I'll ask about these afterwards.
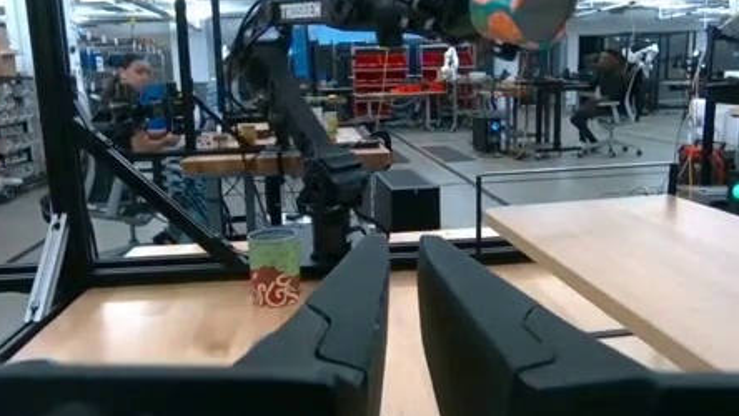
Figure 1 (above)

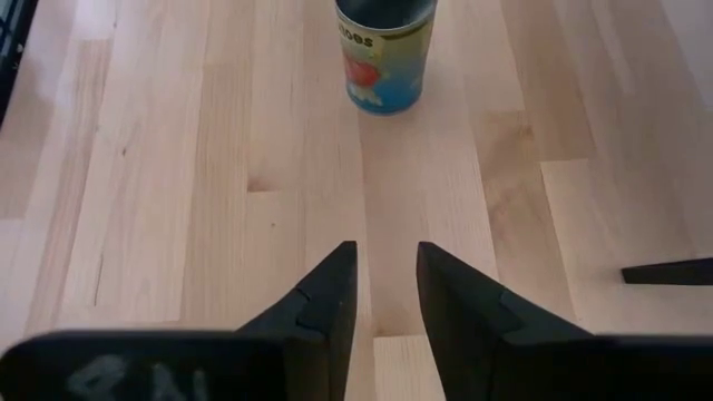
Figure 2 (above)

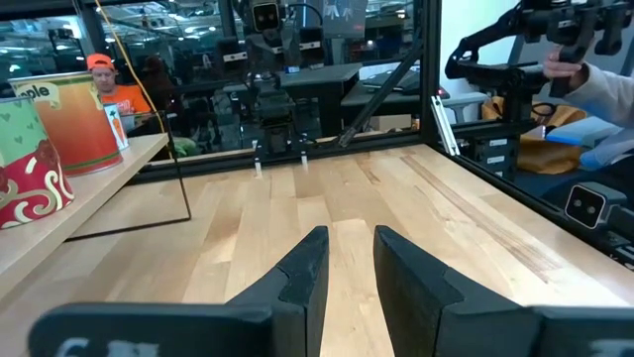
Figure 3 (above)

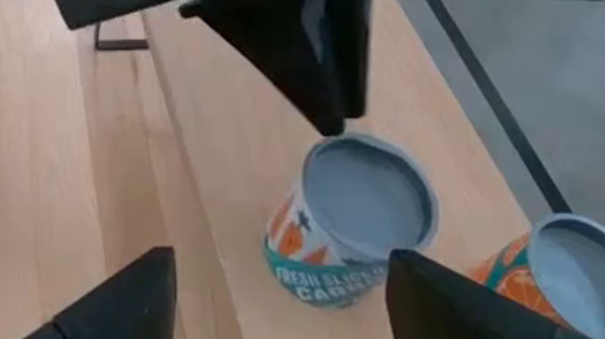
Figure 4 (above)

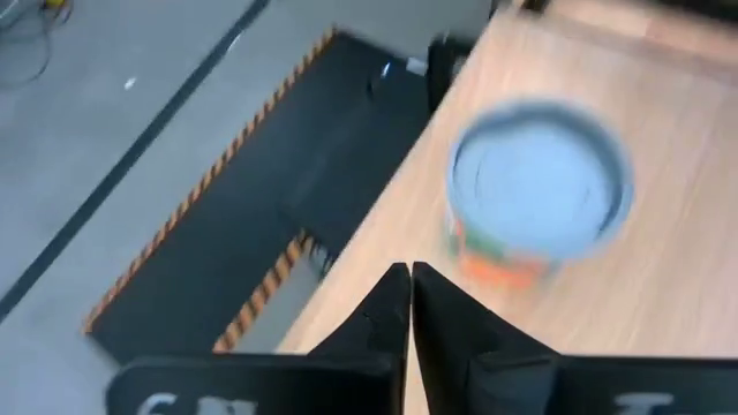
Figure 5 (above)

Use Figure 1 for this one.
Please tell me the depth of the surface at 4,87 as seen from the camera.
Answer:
4.64 m.
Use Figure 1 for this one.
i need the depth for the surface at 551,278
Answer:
0.73 m.
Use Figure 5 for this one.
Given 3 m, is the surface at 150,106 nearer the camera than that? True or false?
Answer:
True.
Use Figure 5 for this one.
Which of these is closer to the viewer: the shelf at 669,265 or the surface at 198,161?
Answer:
The shelf at 669,265.
